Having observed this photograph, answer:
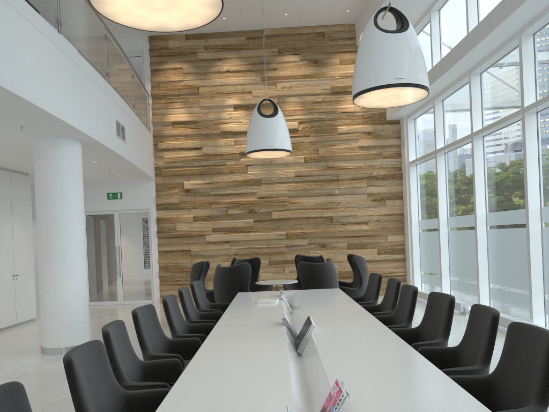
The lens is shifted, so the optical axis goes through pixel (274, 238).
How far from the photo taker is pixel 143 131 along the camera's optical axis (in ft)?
34.6

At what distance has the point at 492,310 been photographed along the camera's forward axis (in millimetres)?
3253

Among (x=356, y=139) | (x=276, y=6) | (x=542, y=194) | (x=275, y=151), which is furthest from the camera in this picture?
(x=356, y=139)

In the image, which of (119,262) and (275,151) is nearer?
(275,151)

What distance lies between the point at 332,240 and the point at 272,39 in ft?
17.0

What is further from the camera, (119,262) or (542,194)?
(119,262)

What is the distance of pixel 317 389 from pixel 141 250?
10.0 m

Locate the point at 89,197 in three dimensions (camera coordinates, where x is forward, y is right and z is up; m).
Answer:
(12.00, -4.68, 1.04)

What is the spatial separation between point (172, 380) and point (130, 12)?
265cm

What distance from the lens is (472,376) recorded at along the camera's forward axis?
2.92m

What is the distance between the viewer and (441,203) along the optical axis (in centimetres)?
981

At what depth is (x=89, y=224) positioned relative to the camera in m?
12.1

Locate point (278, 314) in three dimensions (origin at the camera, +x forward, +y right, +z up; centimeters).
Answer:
(491, 4, -78)

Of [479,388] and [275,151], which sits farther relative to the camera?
[275,151]

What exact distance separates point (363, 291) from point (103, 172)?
6.07 meters

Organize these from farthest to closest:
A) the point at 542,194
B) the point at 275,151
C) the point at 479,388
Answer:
the point at 275,151, the point at 542,194, the point at 479,388

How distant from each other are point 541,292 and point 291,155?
6.72 meters

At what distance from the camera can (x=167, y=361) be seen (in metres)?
3.65

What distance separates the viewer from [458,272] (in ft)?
30.9

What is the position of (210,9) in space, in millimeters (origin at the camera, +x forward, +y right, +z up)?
(3212, -429, 1550)

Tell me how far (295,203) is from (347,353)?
28.8 ft

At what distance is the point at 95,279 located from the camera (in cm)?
1212

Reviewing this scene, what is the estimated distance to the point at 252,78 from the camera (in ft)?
38.7
